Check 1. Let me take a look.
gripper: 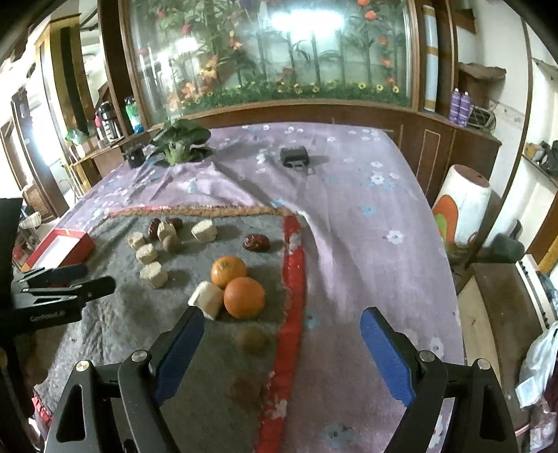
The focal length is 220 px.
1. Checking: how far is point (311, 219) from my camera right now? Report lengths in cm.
26.9 cm
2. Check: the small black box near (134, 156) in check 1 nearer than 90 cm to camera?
yes
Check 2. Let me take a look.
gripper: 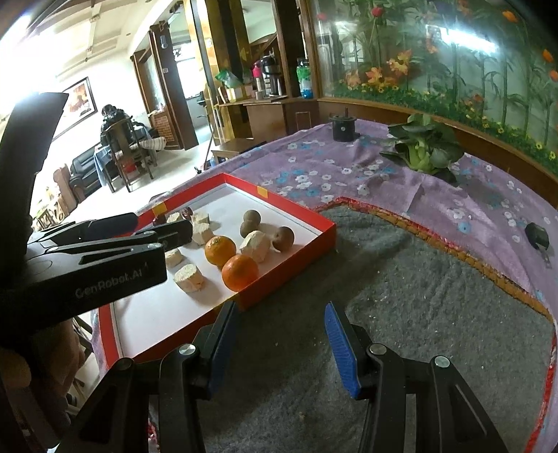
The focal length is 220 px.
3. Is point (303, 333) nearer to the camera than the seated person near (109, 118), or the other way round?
point (303, 333)
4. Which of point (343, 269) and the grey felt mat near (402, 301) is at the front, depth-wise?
the grey felt mat near (402, 301)
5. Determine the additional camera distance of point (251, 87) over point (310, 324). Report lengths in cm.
159.9 cm
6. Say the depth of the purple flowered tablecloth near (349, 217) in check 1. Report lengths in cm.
27.2 cm
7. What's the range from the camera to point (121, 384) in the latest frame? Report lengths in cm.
4.7 cm
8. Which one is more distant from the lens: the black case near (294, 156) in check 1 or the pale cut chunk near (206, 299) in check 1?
the black case
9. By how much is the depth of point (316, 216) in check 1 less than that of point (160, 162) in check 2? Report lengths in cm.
296.8 cm
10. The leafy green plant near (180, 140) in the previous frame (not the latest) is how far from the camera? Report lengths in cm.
43.5 cm
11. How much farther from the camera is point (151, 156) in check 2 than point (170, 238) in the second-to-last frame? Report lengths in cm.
275.9 cm
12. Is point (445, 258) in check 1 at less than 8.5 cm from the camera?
no
